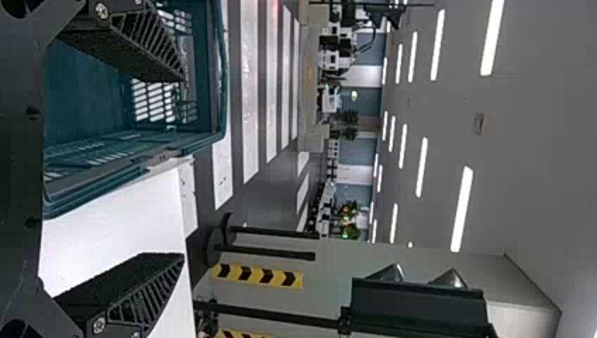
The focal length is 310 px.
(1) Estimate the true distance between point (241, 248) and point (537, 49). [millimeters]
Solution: 3097 mm
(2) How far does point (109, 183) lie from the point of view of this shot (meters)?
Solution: It's 0.240 m away.
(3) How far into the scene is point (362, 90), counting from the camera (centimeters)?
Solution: 1067.2 cm or so.
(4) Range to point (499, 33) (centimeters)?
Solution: It's about 337.9 cm away.
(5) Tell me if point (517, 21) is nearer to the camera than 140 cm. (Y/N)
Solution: N
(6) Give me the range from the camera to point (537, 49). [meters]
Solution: Estimated at 2.670 m.
